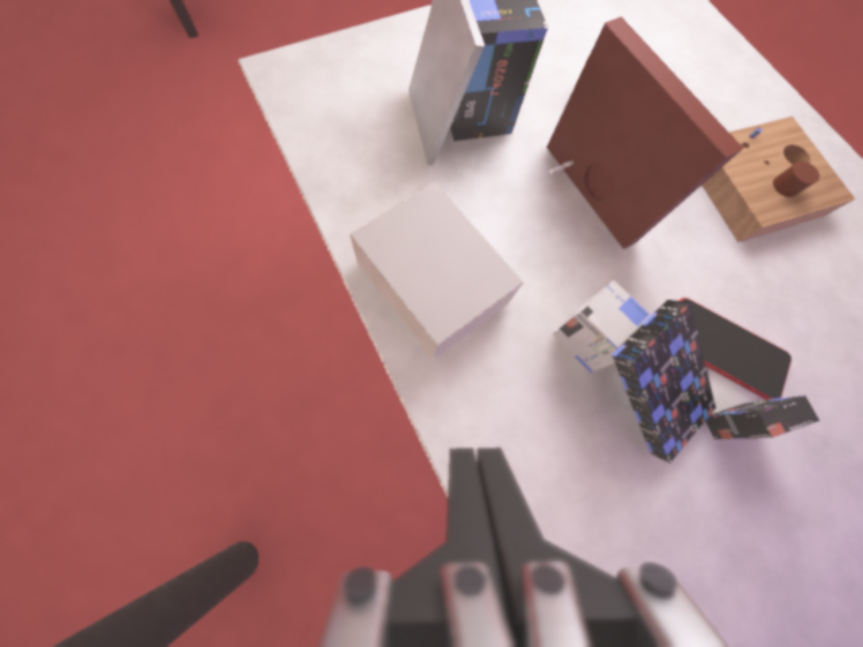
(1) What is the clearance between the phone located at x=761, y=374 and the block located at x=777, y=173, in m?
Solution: 0.124 meters
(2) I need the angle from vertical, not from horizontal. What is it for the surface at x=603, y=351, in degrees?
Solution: 0°
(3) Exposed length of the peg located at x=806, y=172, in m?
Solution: 0.028 meters
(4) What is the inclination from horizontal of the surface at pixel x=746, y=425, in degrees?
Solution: 90°
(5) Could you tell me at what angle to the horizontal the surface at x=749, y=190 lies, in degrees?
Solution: 1°
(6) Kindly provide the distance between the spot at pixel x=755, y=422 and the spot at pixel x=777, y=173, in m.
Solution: 0.365 meters
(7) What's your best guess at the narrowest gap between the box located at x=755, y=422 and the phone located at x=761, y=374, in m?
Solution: 0.017 meters
